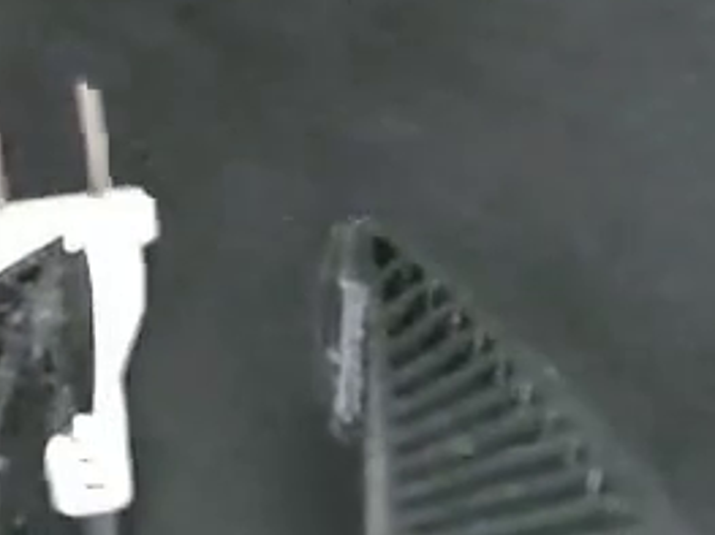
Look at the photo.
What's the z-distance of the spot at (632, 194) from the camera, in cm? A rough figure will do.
Around 16 centimeters.
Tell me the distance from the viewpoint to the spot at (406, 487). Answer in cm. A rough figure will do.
I'd estimate 10 centimeters.
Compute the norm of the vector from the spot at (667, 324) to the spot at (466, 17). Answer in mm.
I'd say 46 millimeters.
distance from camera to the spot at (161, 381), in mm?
The depth is 159 millimeters.
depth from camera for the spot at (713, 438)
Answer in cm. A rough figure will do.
17 centimeters from the camera.
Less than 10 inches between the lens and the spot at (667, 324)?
Yes
